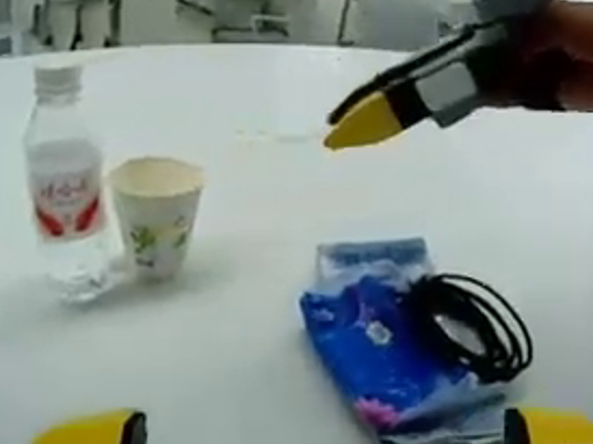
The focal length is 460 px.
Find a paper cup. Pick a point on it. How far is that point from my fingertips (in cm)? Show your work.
Where the fingertips would meet: pixel (316, 391), depth ≈ 12.4 cm
Paper cup: pixel (143, 211), depth ≈ 31.0 cm
Ahead = object depth - fingertip depth = 31.0 - 12.4 = 18.6 cm
Right of the fingertips ≈ -12.7 cm
Down from the fingertips ≈ -5.3 cm
Total distance = sqrt(ahead^2 + right^2 + down^2) = sqrt(18.6^2 + (-12.7)^2 + (-5.3)^2) = 23.1 cm
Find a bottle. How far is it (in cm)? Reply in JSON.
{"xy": [66, 211], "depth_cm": 26.6}
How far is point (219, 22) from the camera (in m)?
3.41
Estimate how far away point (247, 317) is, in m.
0.34
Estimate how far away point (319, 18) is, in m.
3.52
